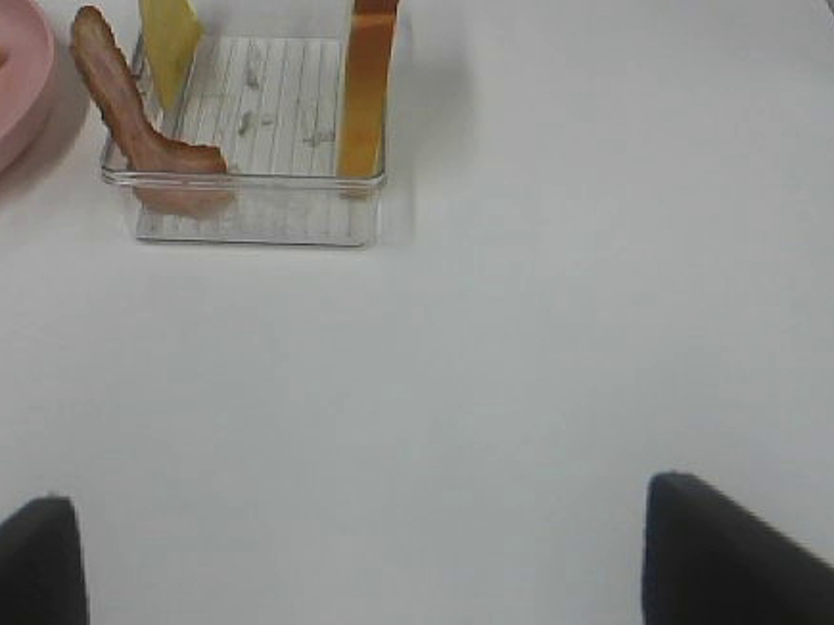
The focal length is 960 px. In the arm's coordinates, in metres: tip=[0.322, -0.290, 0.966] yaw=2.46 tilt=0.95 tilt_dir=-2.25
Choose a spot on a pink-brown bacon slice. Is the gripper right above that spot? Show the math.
Pink-brown bacon slice: at (102, 64)
Where the gripper would land: below the picture
Error right in the picture ≈ -0.108 m
Error up in the picture ≈ 0.293 m
Picture right, in the arm's axes = (cos(yaw), sin(yaw)) = (cos(2.46), sin(2.46)) = (-0.777, 0.630)
Picture up, in the arm's axes = (-sin(yaw), cos(yaw)) = (-0.630, -0.777)
Move = error right × picture right + error up × picture up = -0.108 × (-0.777, 0.630) + 0.293 × (-0.630, -0.777) = (-0.101, -0.296) m
Goal = tip + move = (0.322, -0.290) + (-0.101, -0.296) = (0.221, -0.586) m
Distance to move = √((-0.101)² + (-0.296)²) = 0.313 m
Lined up (within 0.02 m)? 0.313 ≥ 0.02, so no
